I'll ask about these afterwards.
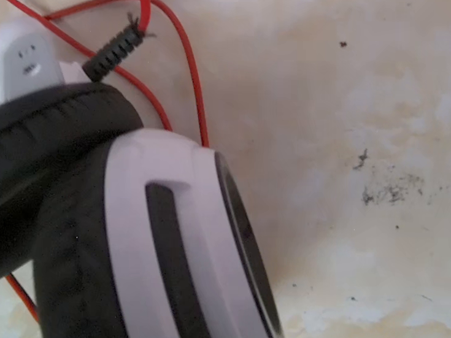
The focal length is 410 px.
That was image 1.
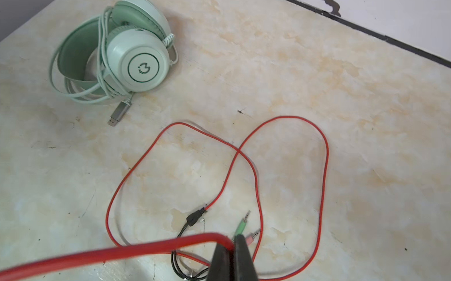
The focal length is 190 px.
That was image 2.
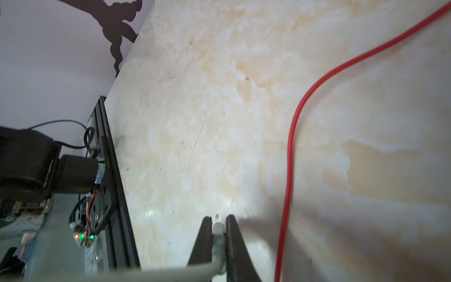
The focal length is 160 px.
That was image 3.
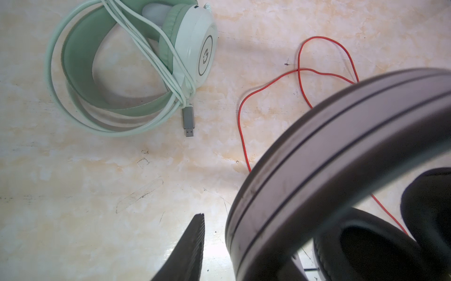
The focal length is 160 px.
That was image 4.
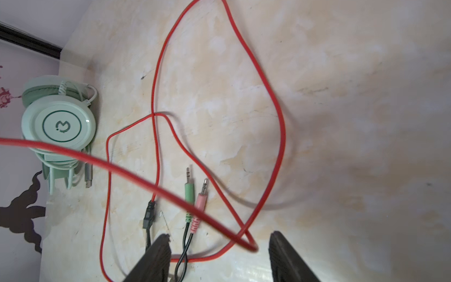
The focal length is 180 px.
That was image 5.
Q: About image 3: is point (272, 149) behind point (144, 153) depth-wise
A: no
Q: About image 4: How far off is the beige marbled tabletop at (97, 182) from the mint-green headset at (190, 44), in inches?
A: 8.4 inches
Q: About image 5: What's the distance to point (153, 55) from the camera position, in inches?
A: 9.8 inches
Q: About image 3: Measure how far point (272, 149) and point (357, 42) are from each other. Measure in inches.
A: 3.5 inches
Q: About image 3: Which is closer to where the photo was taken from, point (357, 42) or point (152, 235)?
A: point (357, 42)
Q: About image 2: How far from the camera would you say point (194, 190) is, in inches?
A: 12.0 inches
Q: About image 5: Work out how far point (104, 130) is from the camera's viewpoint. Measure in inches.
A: 12.9 inches
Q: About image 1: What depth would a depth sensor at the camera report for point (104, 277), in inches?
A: 4.0 inches
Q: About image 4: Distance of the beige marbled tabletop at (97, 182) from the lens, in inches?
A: 8.5 inches
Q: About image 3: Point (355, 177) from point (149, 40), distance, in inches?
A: 17.0 inches
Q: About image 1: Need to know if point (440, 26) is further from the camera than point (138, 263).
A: yes
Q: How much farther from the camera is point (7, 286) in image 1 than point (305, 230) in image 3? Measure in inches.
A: 4.1 inches
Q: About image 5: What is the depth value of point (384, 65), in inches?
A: 4.2 inches
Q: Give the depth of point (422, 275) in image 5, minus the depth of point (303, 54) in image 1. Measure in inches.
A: -4.4 inches
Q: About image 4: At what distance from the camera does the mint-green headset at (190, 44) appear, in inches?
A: 7.0 inches
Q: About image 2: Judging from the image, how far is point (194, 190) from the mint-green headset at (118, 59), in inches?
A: 8.5 inches
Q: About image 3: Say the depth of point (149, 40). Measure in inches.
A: 14.5 inches
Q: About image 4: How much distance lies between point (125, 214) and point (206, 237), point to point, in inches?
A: 4.7 inches
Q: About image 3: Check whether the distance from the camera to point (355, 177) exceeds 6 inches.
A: no
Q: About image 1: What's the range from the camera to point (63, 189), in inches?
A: 4.5 inches
